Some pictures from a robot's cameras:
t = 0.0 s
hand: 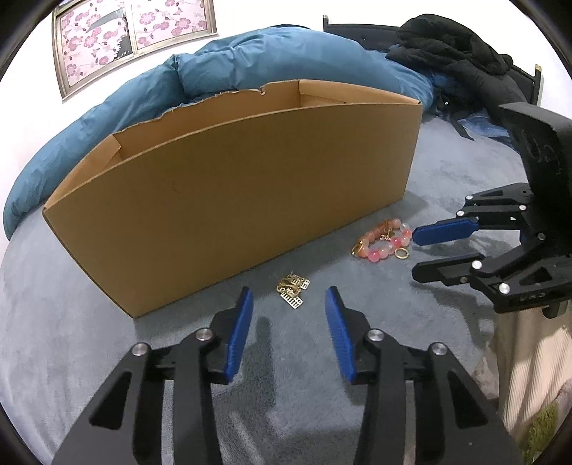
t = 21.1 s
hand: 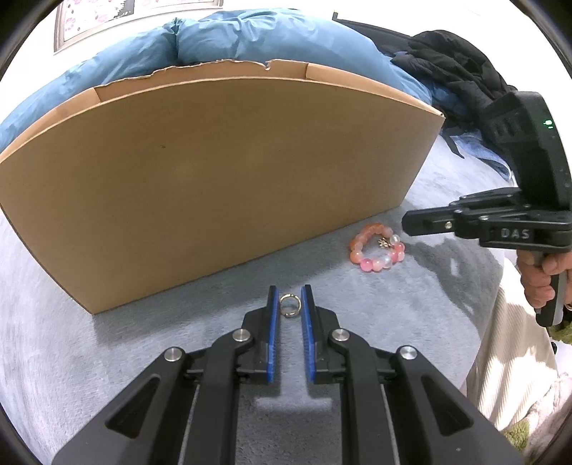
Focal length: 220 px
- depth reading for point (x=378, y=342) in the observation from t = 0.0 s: 2.8 inches
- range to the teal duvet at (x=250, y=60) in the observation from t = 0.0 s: 13.9 inches
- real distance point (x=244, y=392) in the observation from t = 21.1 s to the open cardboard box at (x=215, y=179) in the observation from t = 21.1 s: 4.0 inches
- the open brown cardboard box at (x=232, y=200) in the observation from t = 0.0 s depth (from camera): 4.8 inches
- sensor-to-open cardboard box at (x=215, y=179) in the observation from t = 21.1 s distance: 3.3 inches
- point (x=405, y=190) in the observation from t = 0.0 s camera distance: 9.3 inches
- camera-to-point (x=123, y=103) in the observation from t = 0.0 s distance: 14.8 inches
